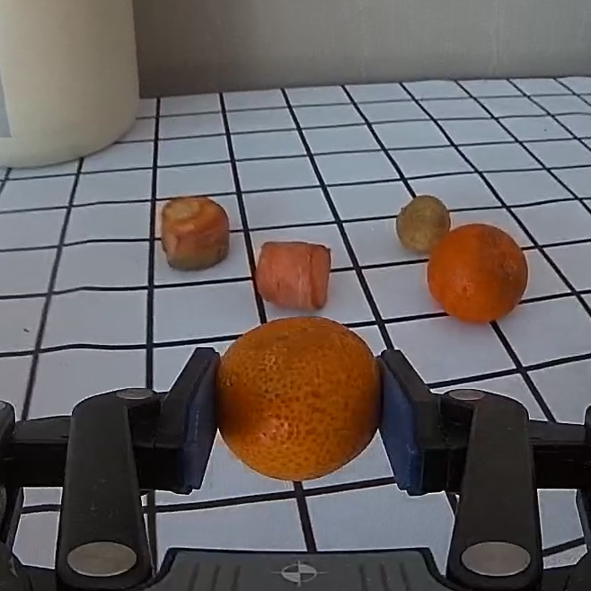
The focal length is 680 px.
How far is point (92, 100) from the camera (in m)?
0.41
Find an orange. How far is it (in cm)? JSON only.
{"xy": [297, 383], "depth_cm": 12.9}
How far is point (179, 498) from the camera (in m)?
0.20
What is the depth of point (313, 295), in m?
0.28
